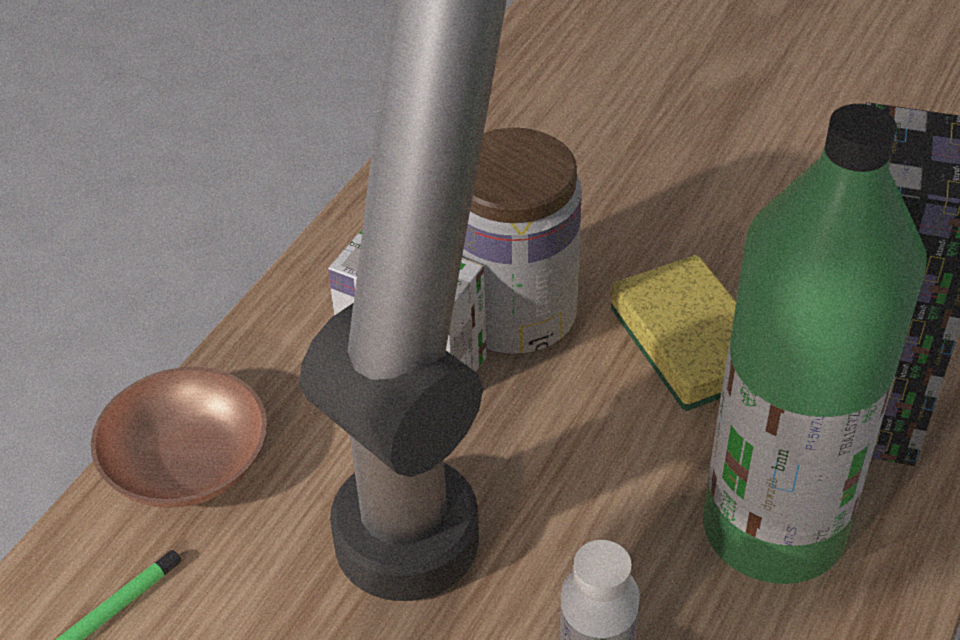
What distance separates the bottle at [813, 356] from the camera (inches)? Use a full sentence.
Answer:
The depth of the bottle at [813, 356] is 27.4 inches.
Depth comparison between the jar at [526, 238] and the surface at [624, 637]: which is farther? Use a full sentence.
Answer:
Between the jar at [526, 238] and the surface at [624, 637], the more distant from the lens is the jar at [526, 238].
How far are the sponge at [679, 326] and the bottle at [813, 356] from each other (inches)? Use a full sentence.
Answer:
The sponge at [679, 326] and the bottle at [813, 356] sit about 10.1 inches from each other.
Would the bowl at [179, 436] be more than 50 inches from the camera in this shot? Write 1 for yes and 0 for no.
Answer:
0
how far away is the sponge at [679, 326] from the camera in this shot
In inches, please. Use a full sentence.
Answer:
The camera's distance to the sponge at [679, 326] comes out to 37.3 inches.
For this image, determine the depth of the surface at [67, 478]. In inches, please. Use a full sentence.
Answer:
In this image, the depth of the surface at [67, 478] is roughly 78.8 inches.
Which is closer: the surface at [276, 579], the surface at [595, 130]? Use a full sentence.
Answer:
Weighing the surface at [276, 579] against the surface at [595, 130] for camera distance, the nearer is the surface at [276, 579].
Next: the surface at [818, 125] or the surface at [115, 382], which is closer to the camera? Use a full sentence.
Answer:
Between the surface at [818, 125] and the surface at [115, 382], the lens is nearest to the surface at [818, 125].
